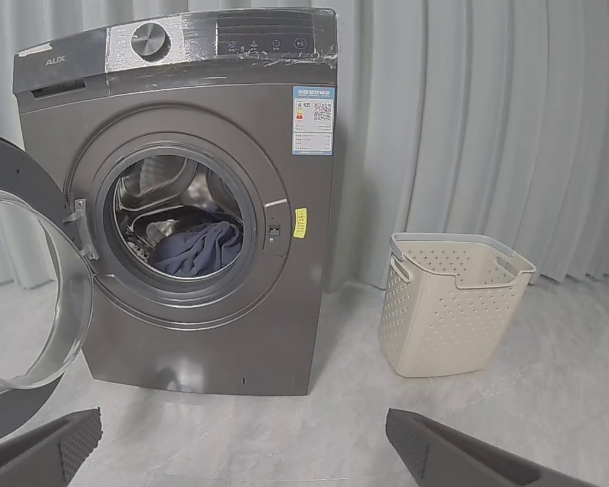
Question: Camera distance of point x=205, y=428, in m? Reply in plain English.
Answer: Along the camera's viewing axis, point x=205, y=428 is 0.627 meters out.

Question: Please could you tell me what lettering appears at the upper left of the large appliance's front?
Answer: AUX

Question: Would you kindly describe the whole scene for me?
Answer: A dark grey front-loading washing machine stands with its round door open and dark blue fabric inside. To its right, a cream plastic basket with holes in its sides sits on a pale floor. Light-coloured curtains hang behind them, and two dark gripper fingers show at the bottom of the view.

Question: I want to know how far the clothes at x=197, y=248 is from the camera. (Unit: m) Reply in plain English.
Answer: In camera coordinates, the clothes at x=197, y=248 has a depth of 0.706 meters.

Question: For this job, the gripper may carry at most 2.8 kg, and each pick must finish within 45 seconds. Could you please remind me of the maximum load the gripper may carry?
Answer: The gripper may carry at most 2.8 kg.

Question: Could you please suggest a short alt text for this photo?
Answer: Open washing machine beside a cream basket

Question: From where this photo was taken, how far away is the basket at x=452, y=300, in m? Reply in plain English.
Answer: The estimated depth of the basket at x=452, y=300 from the camera is 0.745 meters.

